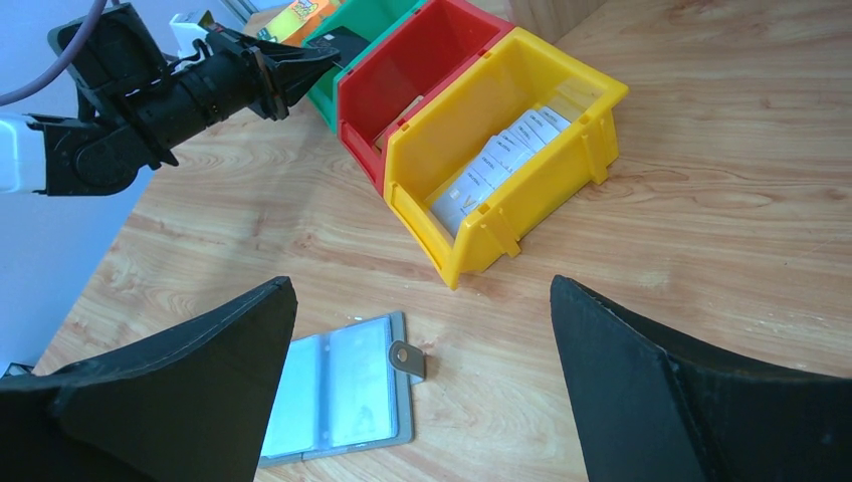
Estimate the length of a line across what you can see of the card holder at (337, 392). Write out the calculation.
True span ≈ 10.1 cm
Opposite edges: (324, 333), (345, 452)
Span in the image = √((345 − 324)² + (452 − 333)²) = 121 px
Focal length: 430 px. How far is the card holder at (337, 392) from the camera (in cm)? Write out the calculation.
Distance = focal length × true span ÷ span in the image = 430 × 10.1 ÷ 121 = 35.9 cm
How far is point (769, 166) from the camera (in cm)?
29.1
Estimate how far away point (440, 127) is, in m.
0.36
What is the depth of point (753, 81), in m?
0.32
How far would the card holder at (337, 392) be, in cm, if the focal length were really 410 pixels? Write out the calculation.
Distance = focal length × true span ÷ span in the image = 410 × 10.1 ÷ 121 = 34.2 cm
